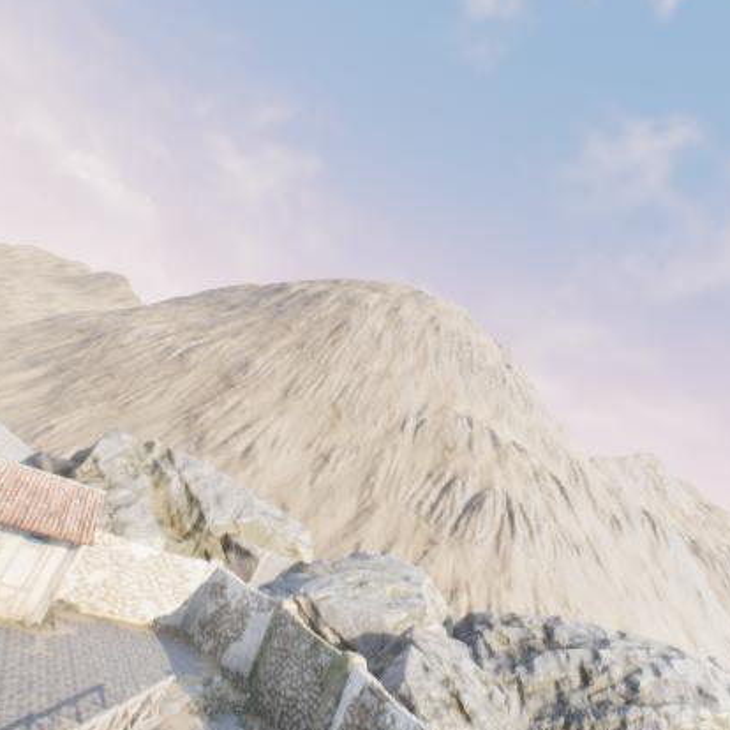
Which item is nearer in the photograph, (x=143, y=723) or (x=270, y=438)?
(x=143, y=723)

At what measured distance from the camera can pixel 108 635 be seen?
83.5 feet

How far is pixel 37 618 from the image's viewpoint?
23918 mm

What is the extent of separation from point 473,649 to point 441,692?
4992mm

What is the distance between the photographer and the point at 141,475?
1378 inches

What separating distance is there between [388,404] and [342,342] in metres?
13.4

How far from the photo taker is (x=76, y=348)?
3005 inches

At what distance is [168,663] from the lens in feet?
80.6

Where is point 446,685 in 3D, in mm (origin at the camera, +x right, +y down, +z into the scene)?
(3015, 10851, 20712)

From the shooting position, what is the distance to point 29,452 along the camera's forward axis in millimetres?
41674

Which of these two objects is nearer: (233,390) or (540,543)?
(540,543)

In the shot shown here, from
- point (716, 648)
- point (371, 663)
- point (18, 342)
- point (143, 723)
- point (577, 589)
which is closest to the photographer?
point (143, 723)

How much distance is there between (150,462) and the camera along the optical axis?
36.8 metres

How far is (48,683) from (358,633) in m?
10.8

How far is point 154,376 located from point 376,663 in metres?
53.1

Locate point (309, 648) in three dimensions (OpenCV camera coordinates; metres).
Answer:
(-1.74, 10.00, 22.21)

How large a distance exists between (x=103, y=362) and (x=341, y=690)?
6117 centimetres

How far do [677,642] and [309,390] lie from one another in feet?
157

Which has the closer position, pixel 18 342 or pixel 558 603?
pixel 558 603

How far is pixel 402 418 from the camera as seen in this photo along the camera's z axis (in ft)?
229

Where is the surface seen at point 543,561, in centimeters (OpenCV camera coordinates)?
(1686, 1801, 5300)

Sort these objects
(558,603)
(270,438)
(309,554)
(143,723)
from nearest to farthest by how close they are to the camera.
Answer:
(143,723) → (309,554) → (558,603) → (270,438)

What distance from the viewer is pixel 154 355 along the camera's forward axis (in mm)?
73931
